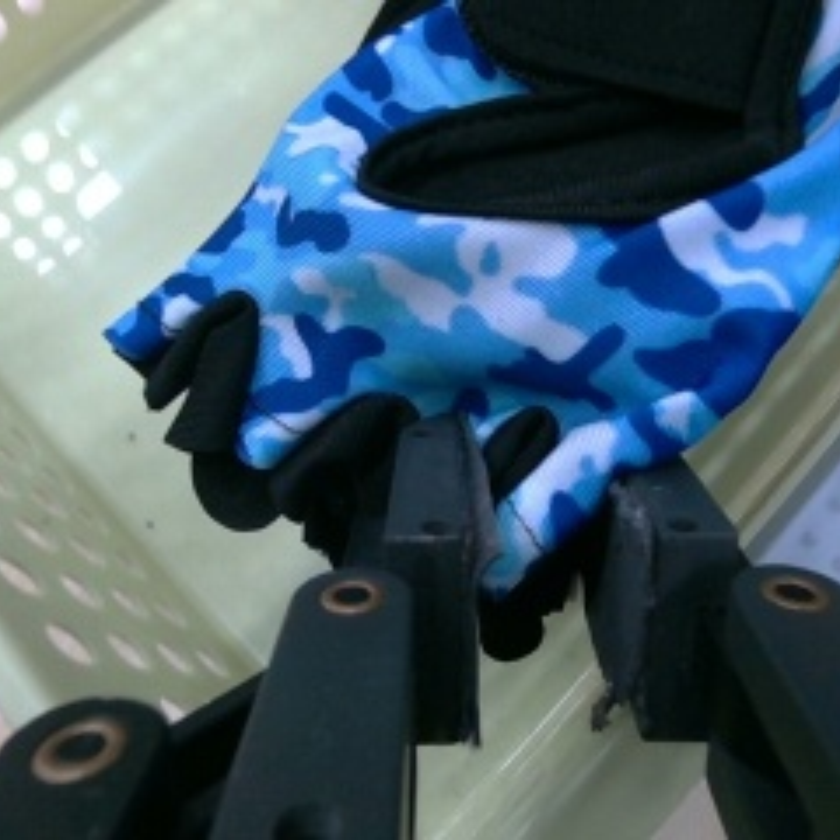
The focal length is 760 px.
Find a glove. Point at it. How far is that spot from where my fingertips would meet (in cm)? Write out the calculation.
Where the fingertips would meet: pixel (530, 470), depth ≈ 11.4 cm
Glove: pixel (530, 243), depth ≈ 8.1 cm
Ahead = object depth - fingertip depth = 8.1 - 11.4 = -3.3 cm
Right of the fingertips ≈ -0.3 cm
Down from the fingertips ≈ -2.6 cm
Straight-line distance = sqrt(ahead^2 + right^2 + down^2) = sqrt((-3.3)^2 + (-0.3)^2 + (-2.6)^2) = 4.2 cm
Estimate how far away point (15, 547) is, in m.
0.13
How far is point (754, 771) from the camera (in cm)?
6.7
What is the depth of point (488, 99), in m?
0.09
